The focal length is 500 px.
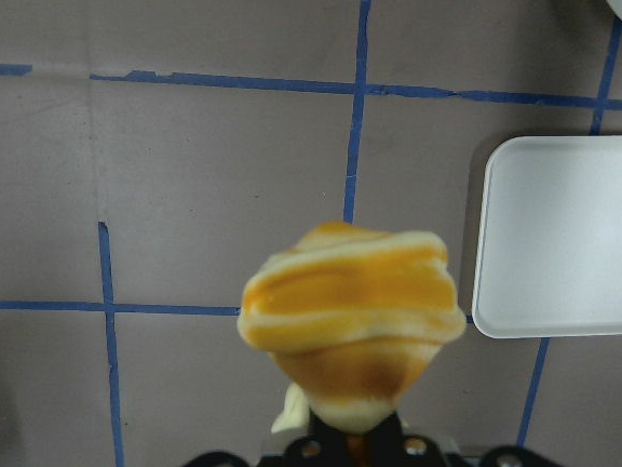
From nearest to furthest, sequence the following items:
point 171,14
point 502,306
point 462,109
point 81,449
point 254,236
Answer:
point 171,14 < point 462,109 < point 254,236 < point 502,306 < point 81,449

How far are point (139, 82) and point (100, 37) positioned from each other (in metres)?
0.050

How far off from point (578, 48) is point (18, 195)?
55.5 cm

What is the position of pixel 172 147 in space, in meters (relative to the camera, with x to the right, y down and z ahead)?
(-0.133, -0.083, 0.482)

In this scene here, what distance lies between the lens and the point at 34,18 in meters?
0.439

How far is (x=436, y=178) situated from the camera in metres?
0.503

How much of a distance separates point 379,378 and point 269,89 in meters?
0.385

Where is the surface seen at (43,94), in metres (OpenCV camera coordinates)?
(-0.246, -0.128, 0.460)

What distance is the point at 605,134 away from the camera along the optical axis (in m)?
0.495

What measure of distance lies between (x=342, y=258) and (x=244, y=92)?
1.211 ft

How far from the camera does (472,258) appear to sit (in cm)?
53.3

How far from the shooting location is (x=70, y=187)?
49.0 cm

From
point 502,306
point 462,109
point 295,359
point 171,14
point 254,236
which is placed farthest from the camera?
point 502,306

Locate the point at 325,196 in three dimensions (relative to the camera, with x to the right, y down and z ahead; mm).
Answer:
(15, -38, 505)

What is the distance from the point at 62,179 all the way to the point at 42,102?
2.92 inches

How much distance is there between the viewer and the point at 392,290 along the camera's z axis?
129 millimetres

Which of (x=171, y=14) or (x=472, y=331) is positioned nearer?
(x=171, y=14)

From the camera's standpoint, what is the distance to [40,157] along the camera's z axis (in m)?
0.479

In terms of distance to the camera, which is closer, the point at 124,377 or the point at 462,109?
the point at 462,109

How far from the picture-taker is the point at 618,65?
47.4 cm

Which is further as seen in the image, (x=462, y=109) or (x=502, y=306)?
(x=502, y=306)

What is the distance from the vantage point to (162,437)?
59.1 cm

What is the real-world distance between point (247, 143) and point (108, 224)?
163 mm
